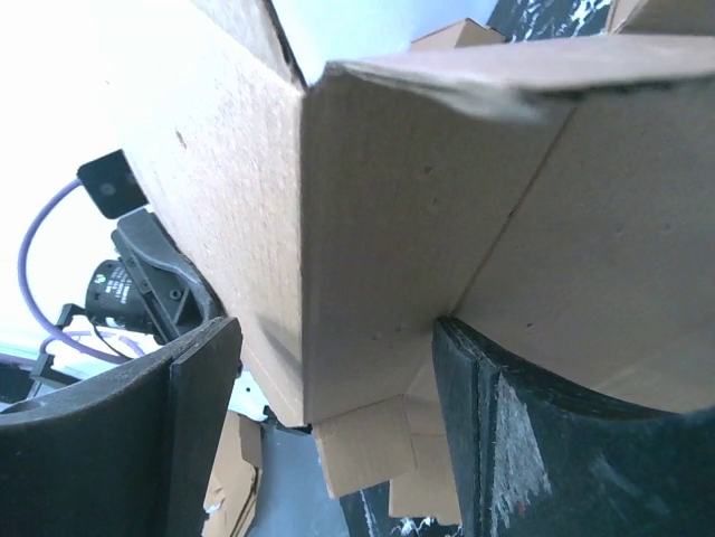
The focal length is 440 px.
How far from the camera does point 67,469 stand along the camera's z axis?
0.064 m

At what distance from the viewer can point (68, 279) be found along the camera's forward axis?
74.7 cm

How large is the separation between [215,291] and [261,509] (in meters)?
0.870

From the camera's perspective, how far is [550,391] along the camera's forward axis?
0.242 feet

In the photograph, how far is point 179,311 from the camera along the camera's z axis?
10.23 inches

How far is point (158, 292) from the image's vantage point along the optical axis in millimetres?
271

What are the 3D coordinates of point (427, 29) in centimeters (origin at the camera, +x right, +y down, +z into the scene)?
(12.2, -43.0, 77.4)

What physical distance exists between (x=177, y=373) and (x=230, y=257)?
0.059 meters

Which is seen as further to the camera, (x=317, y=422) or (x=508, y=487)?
(x=317, y=422)

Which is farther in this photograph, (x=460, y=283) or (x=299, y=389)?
(x=299, y=389)

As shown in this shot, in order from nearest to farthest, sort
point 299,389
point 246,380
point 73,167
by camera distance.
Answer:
point 299,389 < point 246,380 < point 73,167

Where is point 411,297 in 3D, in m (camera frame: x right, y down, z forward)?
(0.015, 0.007, 0.125)

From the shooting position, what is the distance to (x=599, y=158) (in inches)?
3.88

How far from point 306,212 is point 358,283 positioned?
30 millimetres

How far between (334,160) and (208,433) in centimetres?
8.4

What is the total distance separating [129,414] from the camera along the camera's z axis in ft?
0.269

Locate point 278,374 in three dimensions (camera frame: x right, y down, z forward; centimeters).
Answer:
(-3.3, 4.2, 18.1)

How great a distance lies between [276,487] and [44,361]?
1.841 ft

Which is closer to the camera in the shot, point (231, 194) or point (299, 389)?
point (231, 194)

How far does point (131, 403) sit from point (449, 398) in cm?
7.7

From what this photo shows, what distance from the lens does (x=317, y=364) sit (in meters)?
0.140

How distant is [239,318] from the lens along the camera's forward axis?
0.197 m

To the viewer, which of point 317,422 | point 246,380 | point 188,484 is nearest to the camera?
point 188,484
